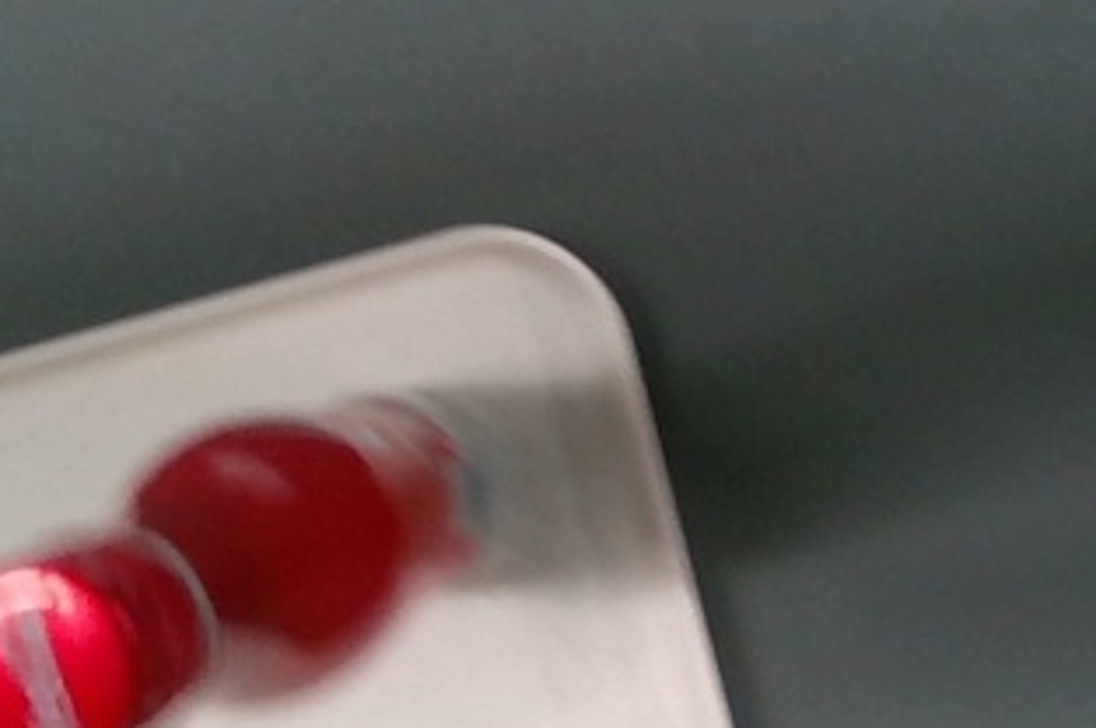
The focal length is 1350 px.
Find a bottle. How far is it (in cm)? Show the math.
Pixel: (285, 533)
Edges: (166, 460), (245, 692)
Apparent span = sqrt((245 - 166)^2 + (692 - 460)^2) = 245 px
Actual span: about 3.8 cm
Depth = focal length * actual span / apparent span = 1350 * 3.8 / 245 = 20.9 cm
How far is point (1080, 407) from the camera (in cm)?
32.8
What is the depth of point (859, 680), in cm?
33.2
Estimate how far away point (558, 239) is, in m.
0.336
